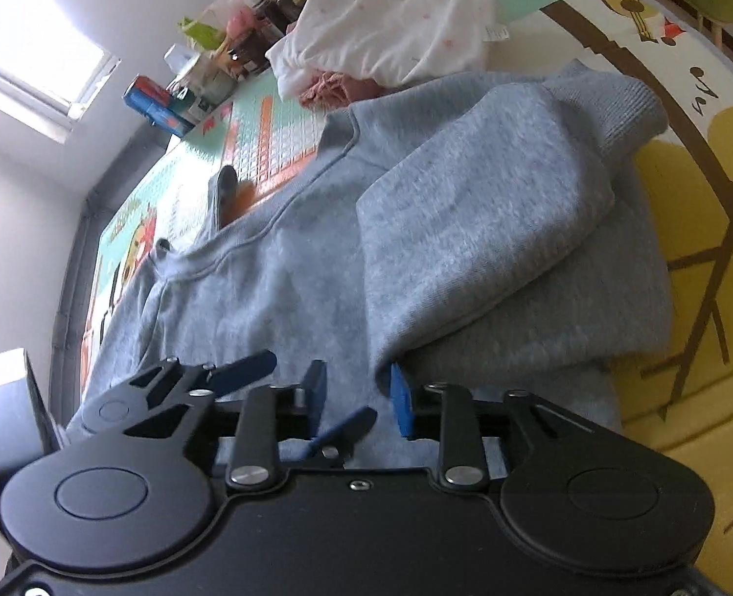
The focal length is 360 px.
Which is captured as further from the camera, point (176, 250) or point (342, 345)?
point (176, 250)

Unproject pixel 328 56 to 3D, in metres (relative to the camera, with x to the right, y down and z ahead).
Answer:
(-0.038, -0.245, 0.315)

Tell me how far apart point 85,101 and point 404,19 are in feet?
5.729

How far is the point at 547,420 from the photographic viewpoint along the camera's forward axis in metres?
0.076

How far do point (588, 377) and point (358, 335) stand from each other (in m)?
0.148

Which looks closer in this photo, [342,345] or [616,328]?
[616,328]

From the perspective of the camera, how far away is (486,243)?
159 mm

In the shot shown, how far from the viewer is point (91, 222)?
156.3cm

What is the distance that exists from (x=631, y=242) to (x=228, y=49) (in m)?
0.676

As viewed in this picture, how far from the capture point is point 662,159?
0.584 feet

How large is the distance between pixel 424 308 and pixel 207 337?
252mm

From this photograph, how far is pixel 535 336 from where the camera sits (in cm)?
15.7

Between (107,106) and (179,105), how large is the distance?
1.109 metres

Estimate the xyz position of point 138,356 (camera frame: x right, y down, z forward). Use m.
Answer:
(-0.277, 0.072, 0.382)

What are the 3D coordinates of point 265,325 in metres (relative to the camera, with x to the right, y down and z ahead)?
(-0.082, 0.022, 0.291)

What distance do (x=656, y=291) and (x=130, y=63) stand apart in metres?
1.702

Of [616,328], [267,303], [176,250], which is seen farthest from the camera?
[176,250]

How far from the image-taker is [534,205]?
150 millimetres

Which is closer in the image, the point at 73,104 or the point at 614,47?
the point at 614,47

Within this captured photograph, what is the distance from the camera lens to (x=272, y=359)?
0.245 meters

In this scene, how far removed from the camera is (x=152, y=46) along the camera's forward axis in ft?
3.278

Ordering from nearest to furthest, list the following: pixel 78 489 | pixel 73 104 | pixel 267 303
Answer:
pixel 78 489 < pixel 267 303 < pixel 73 104

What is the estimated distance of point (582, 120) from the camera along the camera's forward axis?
5.58 inches
